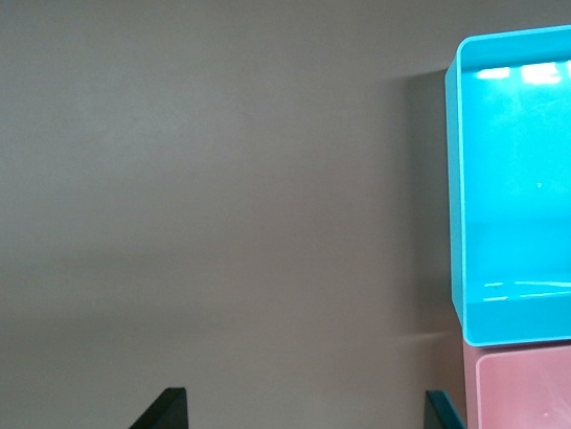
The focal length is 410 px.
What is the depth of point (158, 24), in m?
0.472
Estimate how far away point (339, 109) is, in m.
0.487
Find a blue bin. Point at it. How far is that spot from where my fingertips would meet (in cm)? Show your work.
Where the fingertips would meet: pixel (309, 400), depth ≈ 16.4 cm
Blue bin: pixel (557, 110), depth ≈ 47.7 cm
Forward = object depth - fingertip depth = 47.7 - 16.4 = 31.3 cm
Right of the fingertips ≈ 27.4 cm
Down from the fingertips ≈ -22.9 cm
Distance = sqrt(forward^2 + right^2 + down^2) = sqrt(31.3^2 + 27.4^2 + (-22.9)^2) = 47.5 cm
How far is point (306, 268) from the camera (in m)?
0.537
